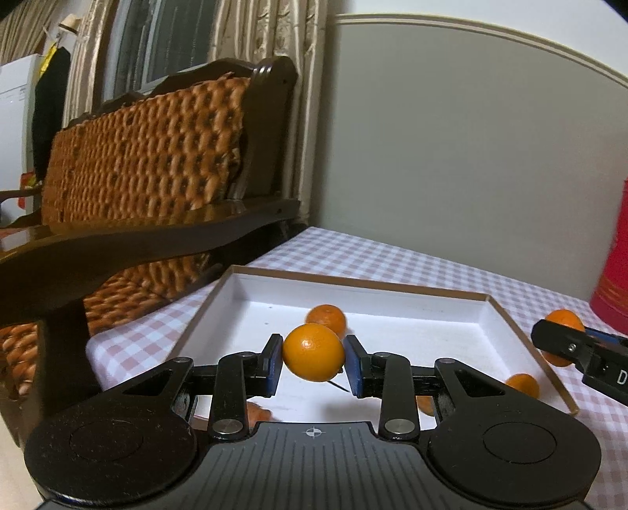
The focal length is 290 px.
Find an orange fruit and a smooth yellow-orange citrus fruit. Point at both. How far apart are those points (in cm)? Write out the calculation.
Orange fruit: pixel (313, 351), depth ≈ 13.4 cm
Smooth yellow-orange citrus fruit: pixel (563, 317), depth ≈ 13.6 cm
Gap across the image ≈ 16.3 cm
Depth gap = 13.6 - 13.4 = 0.2 cm
Distance = √(gap across the image² + depth gap²) = √(16.3² + 0.2²) = 16.3 cm
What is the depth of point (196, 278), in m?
0.572
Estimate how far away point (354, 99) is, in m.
0.593
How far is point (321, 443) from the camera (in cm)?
5.6
